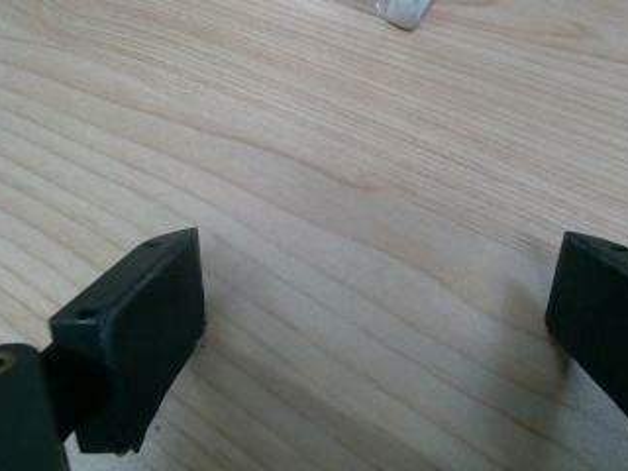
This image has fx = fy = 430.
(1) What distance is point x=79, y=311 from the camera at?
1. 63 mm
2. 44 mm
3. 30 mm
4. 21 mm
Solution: 1
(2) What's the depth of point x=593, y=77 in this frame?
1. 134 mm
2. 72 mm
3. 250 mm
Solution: 1
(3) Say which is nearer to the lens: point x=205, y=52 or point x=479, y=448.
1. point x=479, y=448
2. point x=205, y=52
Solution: 1
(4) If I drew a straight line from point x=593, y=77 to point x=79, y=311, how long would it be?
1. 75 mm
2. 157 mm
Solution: 2
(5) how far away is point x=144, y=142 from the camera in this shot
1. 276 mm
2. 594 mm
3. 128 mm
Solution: 3
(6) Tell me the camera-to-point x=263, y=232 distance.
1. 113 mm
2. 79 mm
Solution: 1
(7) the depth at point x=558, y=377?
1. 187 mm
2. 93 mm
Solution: 2
